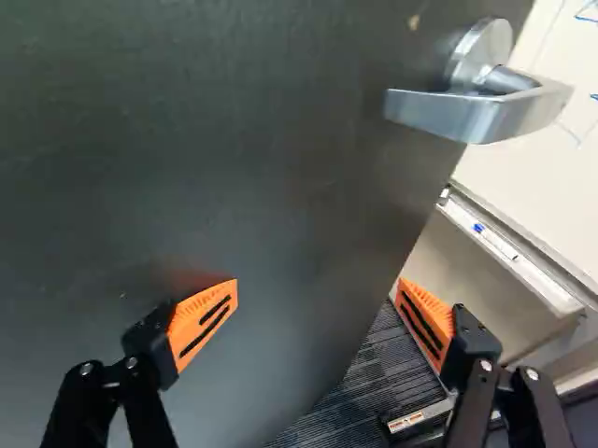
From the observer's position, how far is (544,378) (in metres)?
0.095

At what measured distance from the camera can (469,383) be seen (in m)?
0.096

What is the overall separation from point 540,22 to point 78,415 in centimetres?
79.5

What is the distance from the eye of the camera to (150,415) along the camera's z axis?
8.3 centimetres

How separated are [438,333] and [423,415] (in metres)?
0.904

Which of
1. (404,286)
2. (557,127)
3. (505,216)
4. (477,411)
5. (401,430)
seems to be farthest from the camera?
(401,430)

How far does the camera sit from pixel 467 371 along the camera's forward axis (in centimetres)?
10.5

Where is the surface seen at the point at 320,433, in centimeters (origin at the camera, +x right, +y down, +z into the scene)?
(4.5, 68.6, 75.8)

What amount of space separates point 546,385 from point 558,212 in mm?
546

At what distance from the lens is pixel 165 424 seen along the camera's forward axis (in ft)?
0.264

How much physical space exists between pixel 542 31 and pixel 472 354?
2.165 feet

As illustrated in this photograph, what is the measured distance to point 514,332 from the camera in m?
0.656

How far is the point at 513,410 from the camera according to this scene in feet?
0.326

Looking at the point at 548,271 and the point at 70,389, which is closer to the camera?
the point at 70,389

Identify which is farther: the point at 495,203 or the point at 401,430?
the point at 401,430

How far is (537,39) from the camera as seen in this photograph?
16.45 inches

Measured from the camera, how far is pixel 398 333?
1.040 metres

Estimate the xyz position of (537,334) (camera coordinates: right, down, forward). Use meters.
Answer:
(0.631, 0.277, 0.598)

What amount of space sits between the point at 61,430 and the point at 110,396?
0.027m

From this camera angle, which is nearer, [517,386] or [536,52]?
[517,386]

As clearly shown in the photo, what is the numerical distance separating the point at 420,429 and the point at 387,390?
6.01 inches

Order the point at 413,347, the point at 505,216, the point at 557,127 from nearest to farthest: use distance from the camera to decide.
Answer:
the point at 557,127, the point at 505,216, the point at 413,347

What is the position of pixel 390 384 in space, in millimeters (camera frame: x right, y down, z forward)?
(326, 598, 883)
